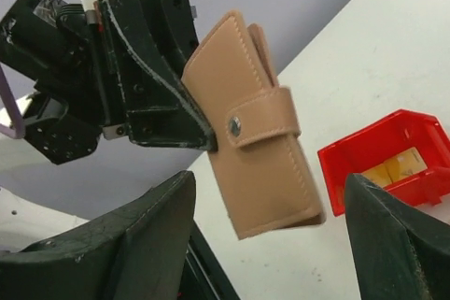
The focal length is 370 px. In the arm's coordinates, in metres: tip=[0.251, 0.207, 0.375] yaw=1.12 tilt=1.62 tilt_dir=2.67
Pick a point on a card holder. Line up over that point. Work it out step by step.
Card holder: at (269, 191)
Where the gripper would land: (312, 221)
Error right in the picture: about -0.020 m
Error up in the picture: about 0.020 m
Picture right, in the arm's axes = (cos(yaw), sin(yaw)) = (cos(1.12), sin(1.12)) = (0.436, 0.900)
Picture up, in the arm's axes = (-sin(yaw), cos(yaw)) = (-0.900, 0.436)
Move = error right * picture right + error up * picture up = -0.020 * (0.436, 0.900) + 0.020 * (-0.900, 0.436) = (-0.027, -0.009) m
Goal = tip + move = (0.251, 0.207) + (-0.027, -0.009) = (0.224, 0.198) m
Distance to move = sqrt((-0.027)^2 + (-0.009)^2) = 0.028 m
Lined up to begin with (within 0.02 m)? 0.028 >= 0.02, so no
